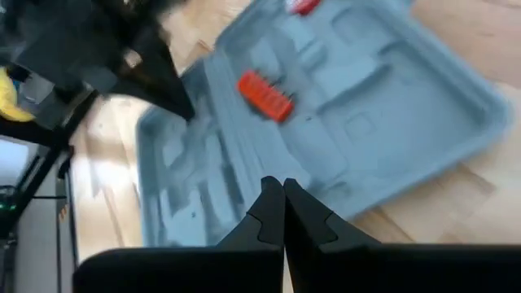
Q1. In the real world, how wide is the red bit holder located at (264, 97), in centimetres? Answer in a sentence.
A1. From the image, the width of the red bit holder located at (264, 97) is estimated at 2.0 cm.

